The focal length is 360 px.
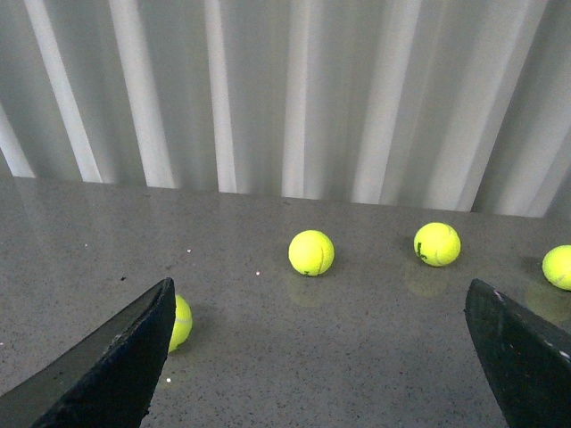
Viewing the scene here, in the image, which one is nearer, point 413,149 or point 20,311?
point 20,311

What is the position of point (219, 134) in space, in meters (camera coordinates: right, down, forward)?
(-0.131, -0.171, 0.713)

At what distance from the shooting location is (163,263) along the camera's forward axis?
55.8 centimetres

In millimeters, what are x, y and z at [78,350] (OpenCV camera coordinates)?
(-41, 26, 70)

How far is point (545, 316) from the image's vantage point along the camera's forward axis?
49.7 cm

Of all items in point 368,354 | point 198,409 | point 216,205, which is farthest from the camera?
point 216,205

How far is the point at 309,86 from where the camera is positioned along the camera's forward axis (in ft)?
2.09

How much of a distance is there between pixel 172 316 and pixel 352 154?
2.168ft

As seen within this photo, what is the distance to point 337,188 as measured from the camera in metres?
0.77

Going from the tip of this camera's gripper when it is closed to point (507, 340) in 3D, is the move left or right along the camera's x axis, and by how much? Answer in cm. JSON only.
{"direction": "right", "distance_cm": 4.3}

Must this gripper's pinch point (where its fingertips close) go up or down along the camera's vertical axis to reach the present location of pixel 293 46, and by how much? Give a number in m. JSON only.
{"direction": "up", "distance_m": 0.319}

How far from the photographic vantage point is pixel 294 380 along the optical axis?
0.39 m

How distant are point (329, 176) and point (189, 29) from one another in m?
0.38

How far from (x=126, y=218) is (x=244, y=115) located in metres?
0.30

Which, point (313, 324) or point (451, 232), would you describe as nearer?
point (313, 324)

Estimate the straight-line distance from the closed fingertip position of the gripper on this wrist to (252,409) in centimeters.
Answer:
31.4

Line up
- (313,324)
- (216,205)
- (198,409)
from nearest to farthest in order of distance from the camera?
1. (198,409)
2. (313,324)
3. (216,205)

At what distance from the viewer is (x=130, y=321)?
7.9cm

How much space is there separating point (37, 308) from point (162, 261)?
0.565 feet

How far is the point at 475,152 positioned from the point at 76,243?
0.73 m

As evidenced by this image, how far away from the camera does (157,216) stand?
0.68 metres

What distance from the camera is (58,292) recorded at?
0.49 metres

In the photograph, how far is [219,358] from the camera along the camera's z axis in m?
0.41

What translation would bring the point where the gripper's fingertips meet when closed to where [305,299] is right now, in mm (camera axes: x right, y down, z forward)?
(20, 91, 402)

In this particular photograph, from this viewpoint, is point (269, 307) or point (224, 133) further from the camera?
point (224, 133)

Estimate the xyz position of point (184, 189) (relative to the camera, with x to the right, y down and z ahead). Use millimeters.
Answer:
(-228, -67, 804)

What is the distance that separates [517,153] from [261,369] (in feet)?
2.09
